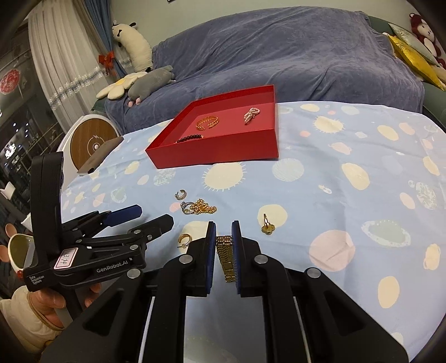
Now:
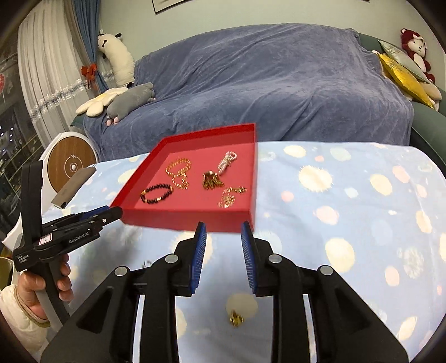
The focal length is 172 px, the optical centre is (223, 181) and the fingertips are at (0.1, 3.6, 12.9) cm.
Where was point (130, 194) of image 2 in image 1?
[163, 143]
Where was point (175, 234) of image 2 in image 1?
[207, 167]
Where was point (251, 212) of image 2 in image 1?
[275, 142]
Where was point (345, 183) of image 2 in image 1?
[355, 129]
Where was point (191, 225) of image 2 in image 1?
[221, 157]
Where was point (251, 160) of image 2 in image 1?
[272, 112]
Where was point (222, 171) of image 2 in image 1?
[247, 121]
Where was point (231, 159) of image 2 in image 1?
[254, 113]
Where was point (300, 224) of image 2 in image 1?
[318, 151]
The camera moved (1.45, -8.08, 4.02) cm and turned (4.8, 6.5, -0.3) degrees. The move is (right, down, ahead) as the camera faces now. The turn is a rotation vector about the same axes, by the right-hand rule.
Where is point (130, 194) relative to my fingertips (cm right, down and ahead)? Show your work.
Same point in image 1: (163, 143)
Lens distortion: too large to triangulate
Estimated depth ≈ 30.4 cm
Right of the camera ≈ -18.5 cm
Down from the camera ≈ 2.6 cm
Offset = (right, down, depth) - fingertips = (-18.5, 2.6, 30.4) - (0.1, 3.6, 12.9) = (-18.6, -1.0, 17.5) cm
Would the fingertips close on that exact spot? no
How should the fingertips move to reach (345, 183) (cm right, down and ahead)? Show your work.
Same point in image 1: (355, 129)
Lens distortion: too large to triangulate
Estimated depth ≈ 24.0 cm
Right of the camera ≈ 20.9 cm
Down from the camera ≈ 0.4 cm
Offset = (right, down, depth) - fingertips = (20.9, 0.4, 24.0) - (0.1, 3.6, 12.9) = (20.8, -3.2, 11.1) cm
Would the fingertips close on that exact spot? no
